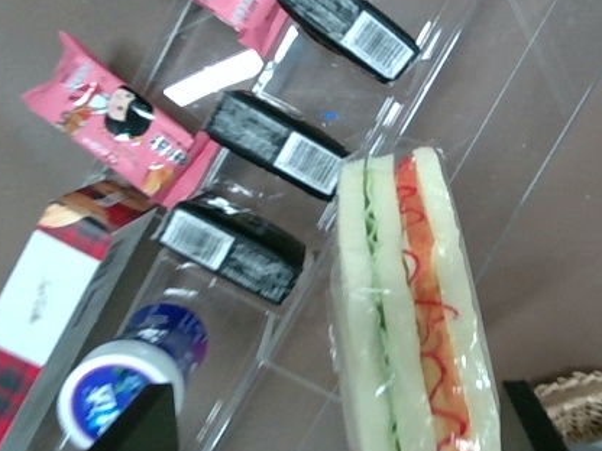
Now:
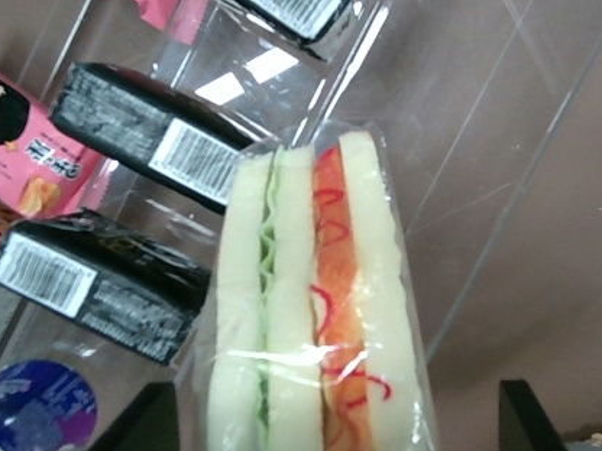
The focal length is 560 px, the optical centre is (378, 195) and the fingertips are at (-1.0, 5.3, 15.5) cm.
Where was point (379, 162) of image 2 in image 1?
[441, 169]
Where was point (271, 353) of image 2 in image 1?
[384, 289]
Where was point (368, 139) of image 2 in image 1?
[432, 152]
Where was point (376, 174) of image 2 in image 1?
[441, 177]
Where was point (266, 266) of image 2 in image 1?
[372, 237]
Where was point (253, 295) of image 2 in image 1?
[366, 255]
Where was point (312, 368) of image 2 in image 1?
[409, 299]
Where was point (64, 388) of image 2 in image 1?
[189, 322]
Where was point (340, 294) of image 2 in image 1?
[425, 255]
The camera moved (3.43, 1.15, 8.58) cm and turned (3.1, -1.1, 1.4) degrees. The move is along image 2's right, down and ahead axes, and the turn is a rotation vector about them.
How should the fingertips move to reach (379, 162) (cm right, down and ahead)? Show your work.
Same point in image 1: (441, 169)
Lens distortion: small
Without the rotation = (441, 169) rotated by (-3.1, 1.1, -1.4) degrees = (452, 198)
Parallax in x = 452 - 379 = 73 px
Pixels from centre = 452 - 378 = 74 px
Depth = (focal length * move right - pixels from centre * move ahead) / parallax = (560 * 3.43 - 74 * 8.58) / 73 = (1920.8 - 634.92) / 73 = 1285.88 / 73 = 17.6 cm
Right of the camera = (x - centre x) * depth / focal length = (379 - 378) * 17.6 / 560 = 0.0 cm
Down from the camera = (y - centre y) * depth / focal length = (162 - 195) * 17.6 / 560 = -1.0 cm
Offset = (right, down, depth) - fingertips = (0.0, -1.0, 17.6) - (-1.0, 5.3, 15.5) = (1.0, -6.3, 2.1) cm
Between the fingers? no
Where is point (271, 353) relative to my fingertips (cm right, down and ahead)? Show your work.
Same point in image 1: (384, 289)
Lens distortion: small
Without the rotation = (384, 289) rotated by (-3.1, 1.1, -1.4) degrees = (398, 320)
Parallax in x = 398 - 271 = 127 px
Pixels from centre = 398 - 378 = 20 px
Depth = (focal length * move right - pixels from centre * move ahead) / parallax = (560 * 3.43 - 20 * 8.58) / 127 = (1920.8 - 171.6) / 127 = 1749.2 / 127 = 13.8 cm
Right of the camera = (x - centre x) * depth / focal length = (271 - 378) * 13.8 / 560 = -2.6 cm
Down from the camera = (y - centre y) * depth / focal length = (353 - 195) * 13.8 / 560 = 3.9 cm
Offset = (right, down, depth) - fingertips = (-2.6, 3.9, 13.8) - (-1.0, 5.3, 15.5) = (-1.6, -1.4, -1.7) cm
Between the fingers? maybe
